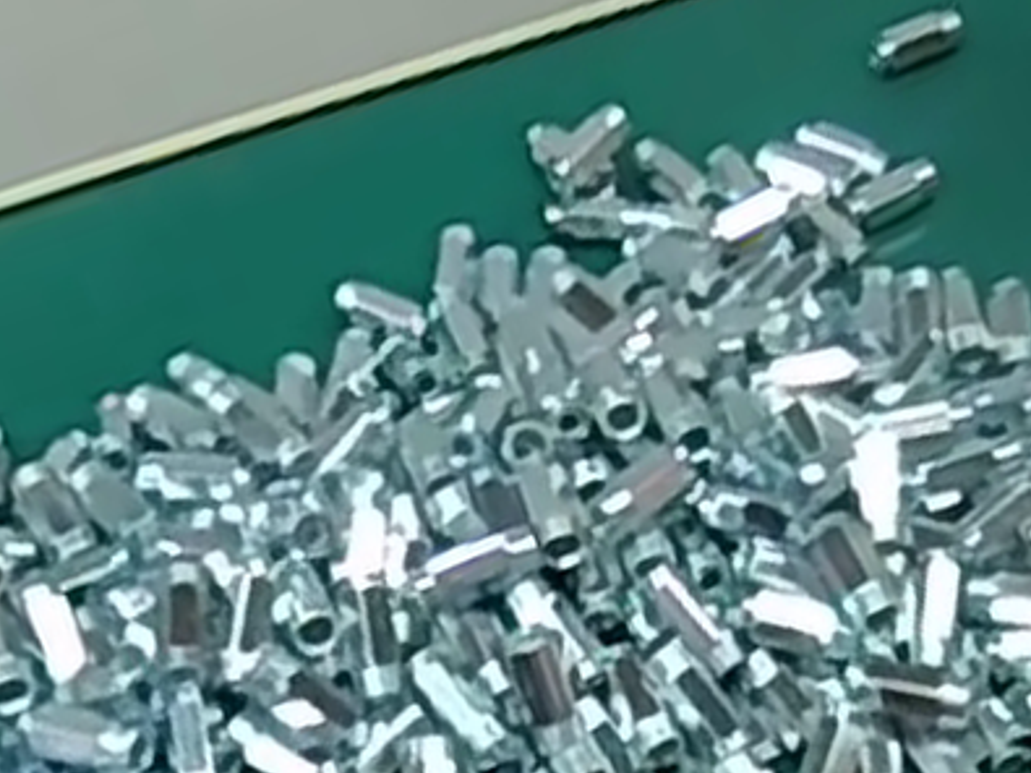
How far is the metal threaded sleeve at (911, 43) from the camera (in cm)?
55.6
